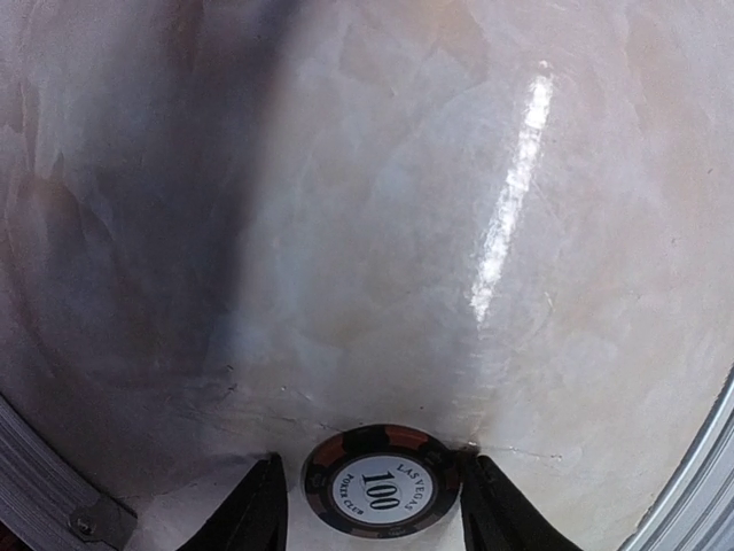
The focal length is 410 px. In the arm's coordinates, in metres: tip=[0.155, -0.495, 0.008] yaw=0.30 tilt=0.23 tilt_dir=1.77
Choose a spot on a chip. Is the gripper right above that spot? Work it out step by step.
Chip: at (379, 481)
Going straight down, the gripper lands at: (373, 476)
Gap right in the picture ≈ 0.001 m
Gap up in the picture ≈ 0.001 m
Picture right, in the arm's axes = (cos(yaw), sin(yaw)) = (cos(0.30), sin(0.30)) = (0.955, 0.296)
Picture up, in the arm's axes = (-sin(yaw), cos(yaw)) = (-0.296, 0.955)
Move = gap right · picture right + gap up · picture up = 0.001 · (0.955, 0.296) + 0.001 · (-0.296, 0.955) = (0.001, 0.001) m
Target = tip + move = (0.155, -0.495) + (0.001, 0.001) = (0.156, -0.494) m
Length of the move = √(0.001² + 0.001²) = 0.001 m
Lined up (within 0.02 m)? 0.001 < 0.02, so yes
